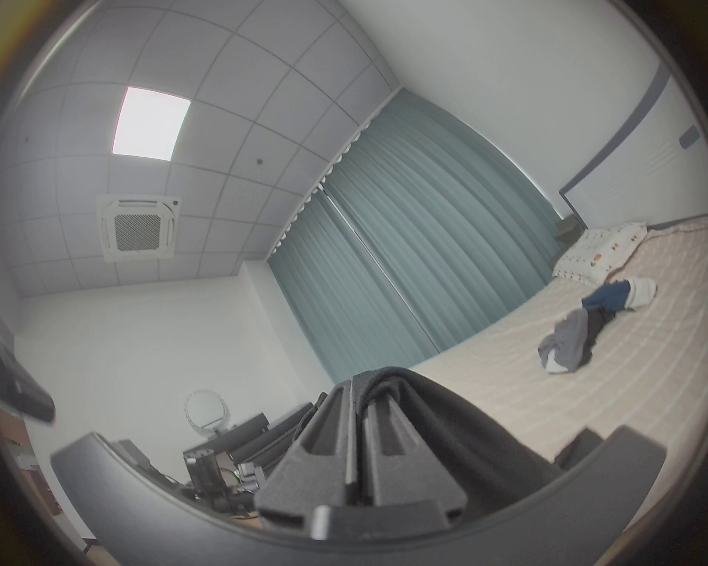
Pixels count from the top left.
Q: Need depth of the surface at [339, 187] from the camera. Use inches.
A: 90.0 inches
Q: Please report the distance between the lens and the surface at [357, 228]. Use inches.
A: 86.7 inches
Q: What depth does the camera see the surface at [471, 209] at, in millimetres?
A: 1526 millimetres
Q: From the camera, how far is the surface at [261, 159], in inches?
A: 67.4 inches
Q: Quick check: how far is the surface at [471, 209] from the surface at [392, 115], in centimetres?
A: 147.7 centimetres
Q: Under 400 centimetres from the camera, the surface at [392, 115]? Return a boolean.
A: True
